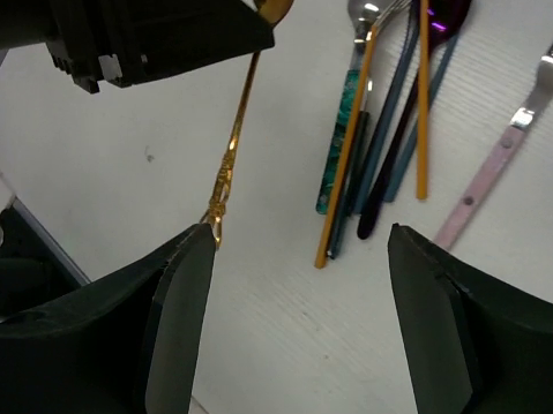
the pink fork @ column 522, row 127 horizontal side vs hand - Right.
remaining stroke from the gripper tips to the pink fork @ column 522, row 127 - 141mm.
